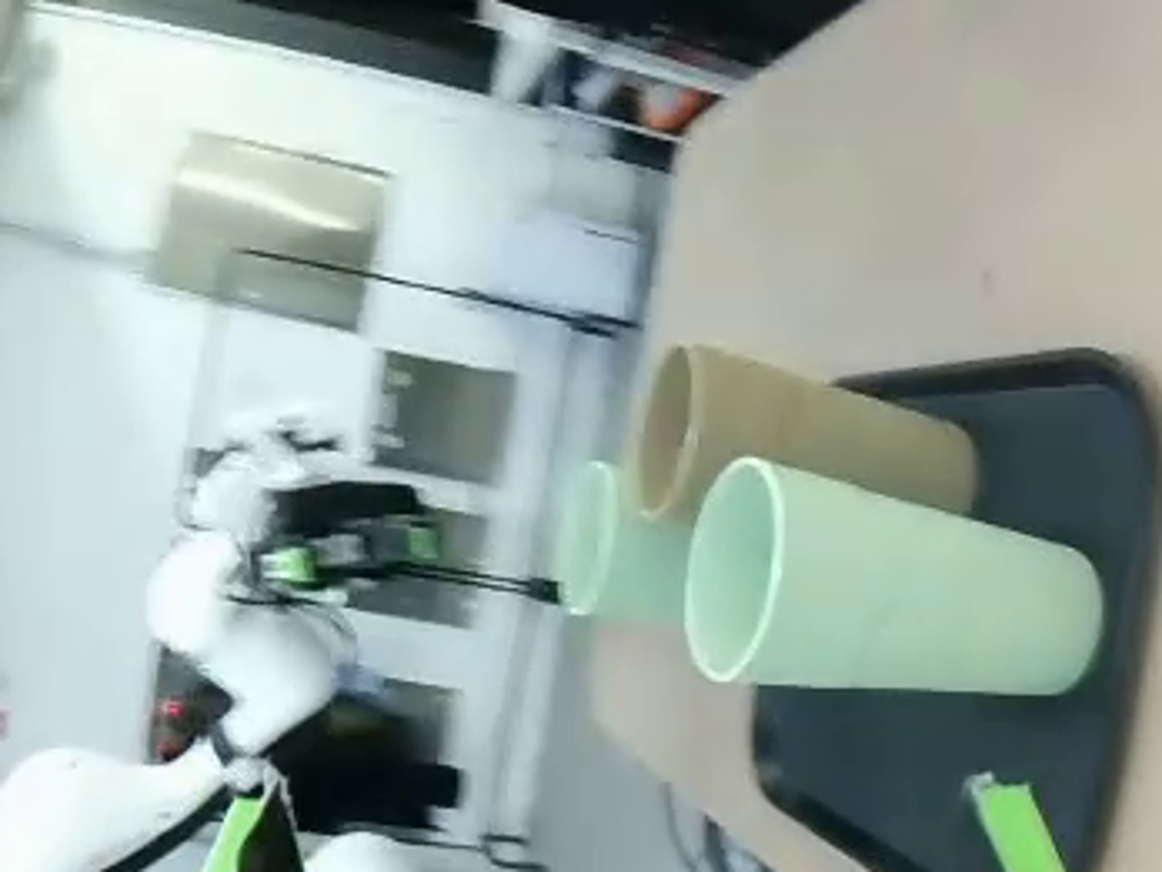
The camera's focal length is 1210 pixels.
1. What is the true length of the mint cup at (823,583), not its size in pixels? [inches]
Measured along its longest side, the mint cup at (823,583) is about 6.9 inches.
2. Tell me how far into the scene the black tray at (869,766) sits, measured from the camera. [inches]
The camera sees the black tray at (869,766) at a depth of 25.1 inches.
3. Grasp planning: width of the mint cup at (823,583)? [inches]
The mint cup at (823,583) is approximately 2.8 inches in width.
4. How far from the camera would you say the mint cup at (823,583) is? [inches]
The mint cup at (823,583) lies at roughly 16.9 inches from the camera.
